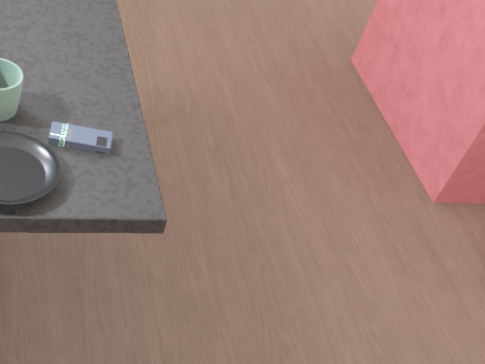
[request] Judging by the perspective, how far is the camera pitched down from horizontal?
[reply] Approximately 40°
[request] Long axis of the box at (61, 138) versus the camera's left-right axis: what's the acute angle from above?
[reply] Approximately 3°
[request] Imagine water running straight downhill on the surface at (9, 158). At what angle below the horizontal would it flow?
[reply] Approximately 0°
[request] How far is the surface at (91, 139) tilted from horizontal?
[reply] Approximately 1°
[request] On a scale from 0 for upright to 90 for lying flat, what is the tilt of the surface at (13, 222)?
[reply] Approximately 2°
